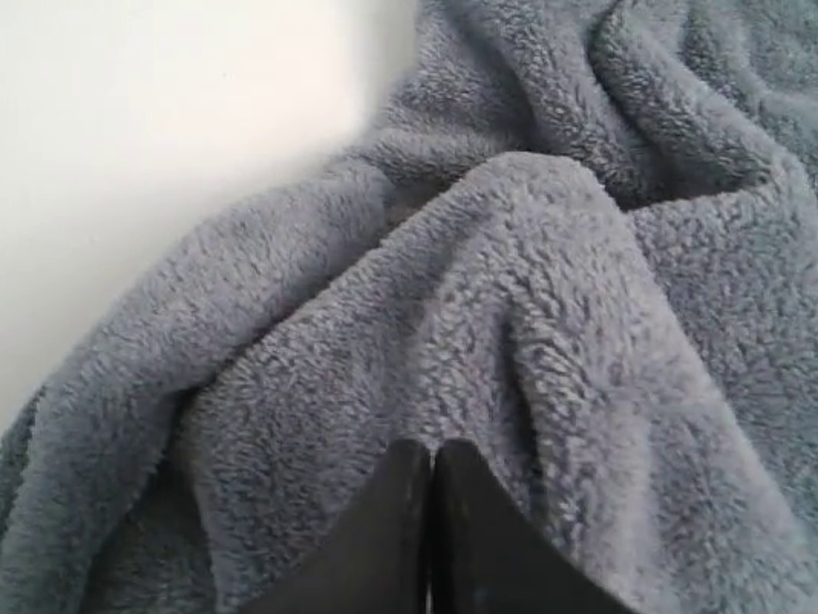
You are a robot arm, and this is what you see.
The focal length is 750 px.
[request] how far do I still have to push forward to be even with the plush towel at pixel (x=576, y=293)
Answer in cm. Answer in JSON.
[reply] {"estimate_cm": 3.7}
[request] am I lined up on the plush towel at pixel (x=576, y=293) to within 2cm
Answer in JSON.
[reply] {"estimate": false}
